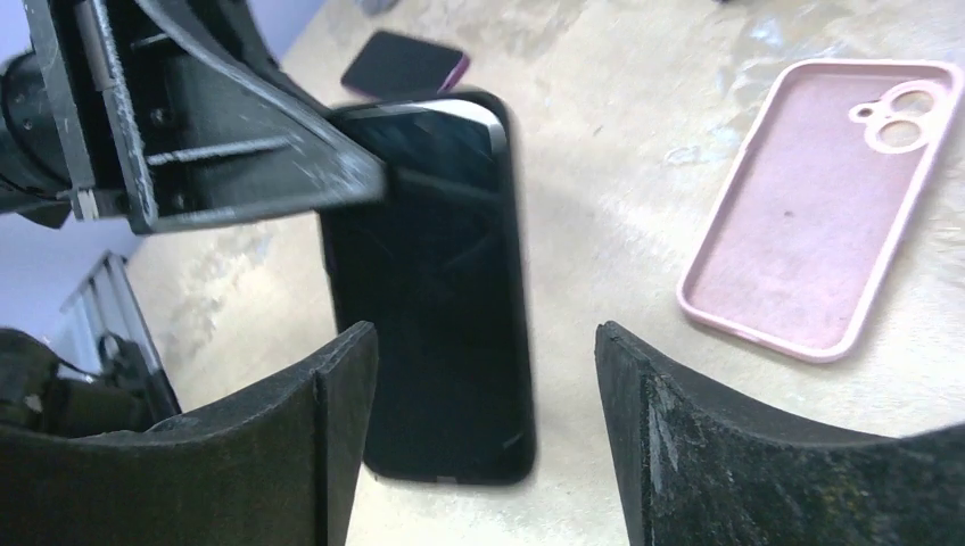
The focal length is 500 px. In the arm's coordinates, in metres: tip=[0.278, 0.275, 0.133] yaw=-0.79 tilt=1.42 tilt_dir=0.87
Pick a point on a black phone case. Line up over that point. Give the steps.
Black phone case: at (520, 324)
Going straight down, the gripper lands at: (530, 360)
Offset right in the image ≈ 0.001 m
Offset up in the image ≈ 0.011 m
Image right, in the arm's axes = (cos(yaw), sin(yaw)) = (cos(-0.79), sin(-0.79)) = (0.704, -0.710)
Image up, in the arm's axes = (-sin(yaw), cos(yaw)) = (0.710, 0.704)
Move = offset right · image right + offset up · image up = 0.001 · (0.704, -0.710) + 0.011 · (0.710, 0.704) = (0.009, 0.007) m
New position = tip + move = (0.278, 0.275) + (0.009, 0.007) = (0.287, 0.282) m
Length of the move = √(0.009² + 0.007²) = 0.011 m
Lined up already (within 0.02 m)? 0.011 < 0.02, so yes
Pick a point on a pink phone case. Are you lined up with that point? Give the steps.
Pink phone case: at (835, 156)
Going straight down, the gripper lands at: (530, 360)
Offset right in the image ≈ 0.126 m
Offset up in the image ≈ 0.107 m
Image right, in the arm's axes = (cos(yaw), sin(yaw)) = (cos(-0.79), sin(-0.79)) = (0.704, -0.710)
Image up, in the arm's axes = (-sin(yaw), cos(yaw)) = (0.710, 0.704)
Move = offset right · image right + offset up · image up = 0.126 · (0.704, -0.710) + 0.107 · (0.710, 0.704) = (0.165, -0.014) m
New position = tip + move = (0.278, 0.275) + (0.165, -0.014) = (0.443, 0.261) m
Length of the move = √(0.165² + (-0.014)²) = 0.166 m
Lined up (within 0.02 m)? 0.166 ≥ 0.02, so no
